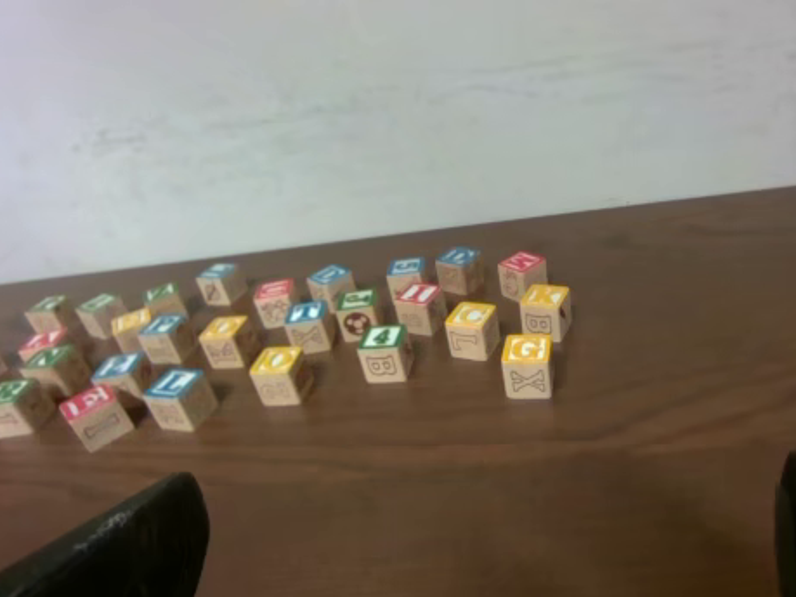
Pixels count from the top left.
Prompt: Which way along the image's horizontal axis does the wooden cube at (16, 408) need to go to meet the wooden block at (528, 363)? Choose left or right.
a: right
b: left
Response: a

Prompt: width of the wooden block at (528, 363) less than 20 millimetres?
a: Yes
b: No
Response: b

